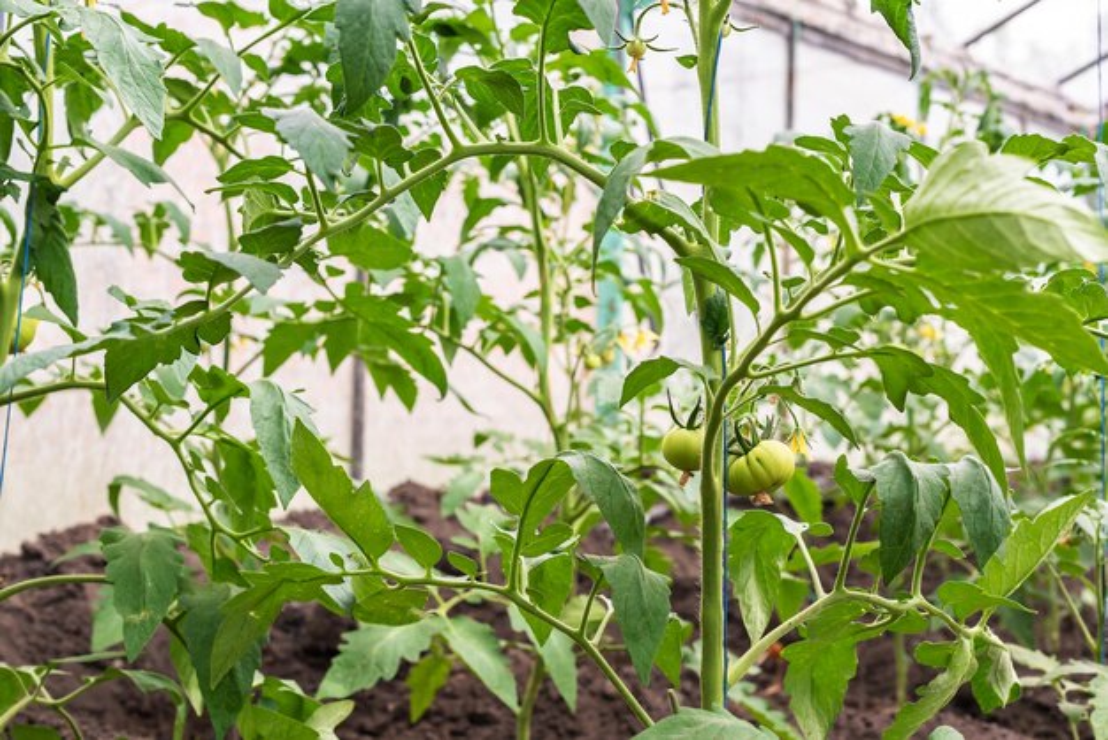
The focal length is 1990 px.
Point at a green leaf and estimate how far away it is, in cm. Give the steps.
Location: (772, 177)
Endpoints: (655, 170), (854, 195)
Span in pixels = sqrt((854 - 655)^2 + (195 - 170)^2) = 201 px
Actual span: about 10.3 cm
Depth = focal length * actual span / span in pixels = 1990 * 10.3 / 201 = 102.0 cm
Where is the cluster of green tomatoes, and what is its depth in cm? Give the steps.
Location: (744, 461)
Endpoints: (662, 441), (792, 473)
Span in pixels = sqrt((792 - 662)^2 + (473 - 441)^2) = 134 px
Actual span: about 8.8 cm
Depth = focal length * actual span / span in pixels = 1990 * 8.8 / 134 = 130.7 cm
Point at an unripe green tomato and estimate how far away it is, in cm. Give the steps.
Location: (761, 470)
Endpoints: (728, 487), (792, 452)
Span in pixels = sqrt((792 - 728)^2 + (487 - 452)^2) = 73 px
Actual span: about 4.8 cm
Depth = focal length * actual span / span in pixels = 1990 * 4.8 / 73 = 130.8 cm
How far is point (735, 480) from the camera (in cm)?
132.9
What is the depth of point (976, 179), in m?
0.966
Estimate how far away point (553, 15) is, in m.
1.245
